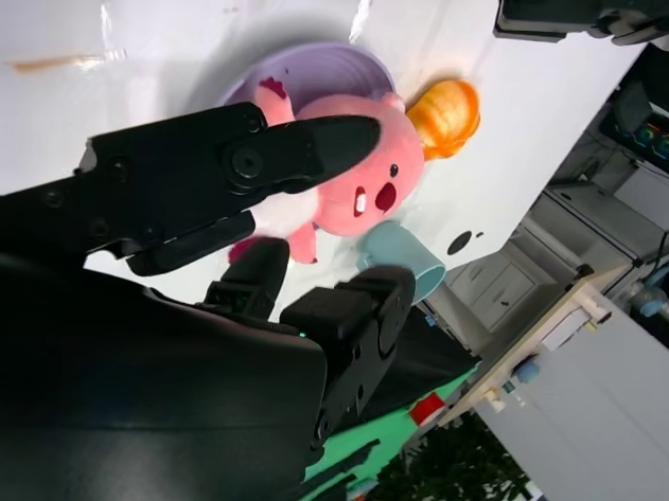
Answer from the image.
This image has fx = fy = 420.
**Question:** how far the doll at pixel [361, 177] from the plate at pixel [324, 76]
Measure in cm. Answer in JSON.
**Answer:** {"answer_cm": 9.8}

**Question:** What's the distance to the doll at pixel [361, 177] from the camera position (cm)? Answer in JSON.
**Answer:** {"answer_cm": 29.9}

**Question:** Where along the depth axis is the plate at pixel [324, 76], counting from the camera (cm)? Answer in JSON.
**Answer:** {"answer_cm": 33.6}

